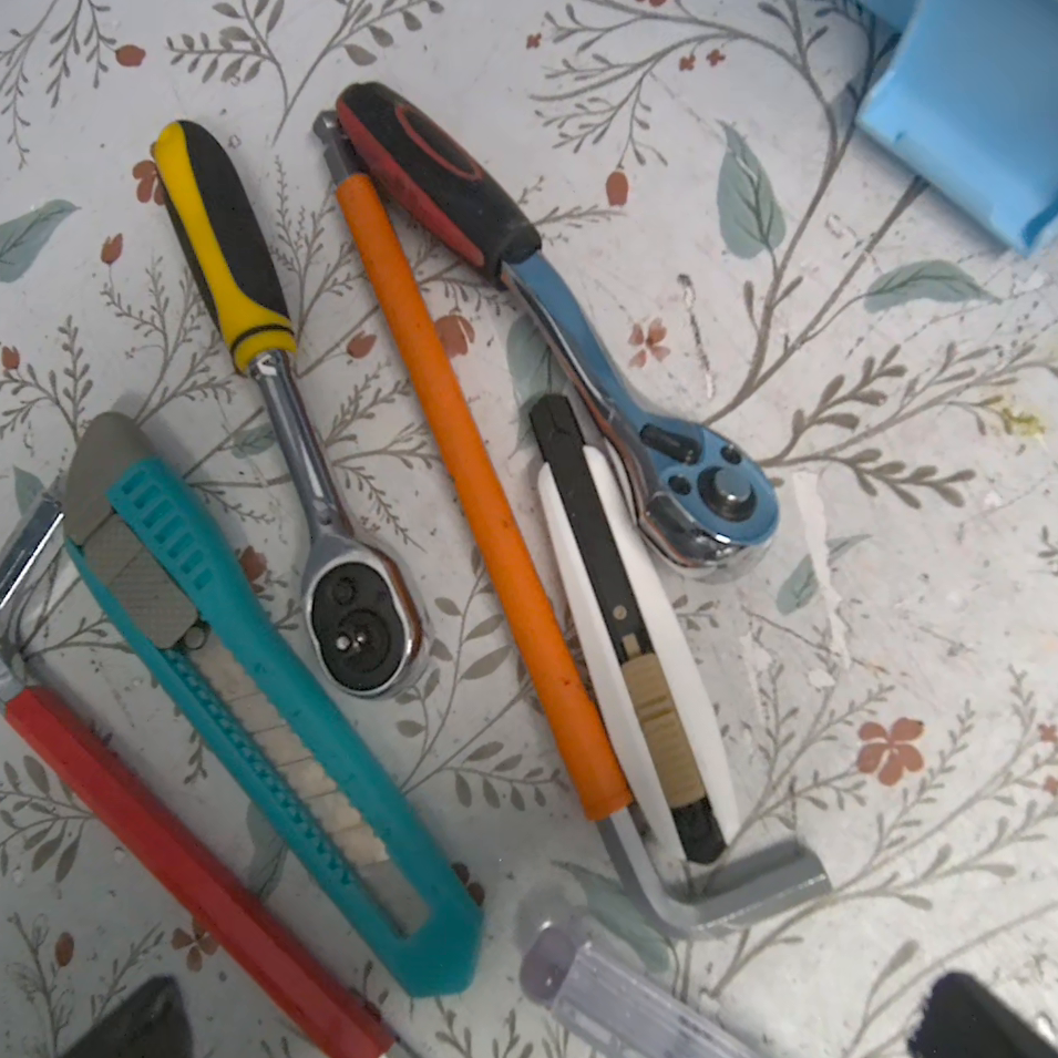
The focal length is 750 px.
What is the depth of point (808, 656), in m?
0.166
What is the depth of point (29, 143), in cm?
22.0
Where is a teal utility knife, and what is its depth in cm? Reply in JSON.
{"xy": [157, 566], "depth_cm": 18.3}
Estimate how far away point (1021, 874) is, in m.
0.155
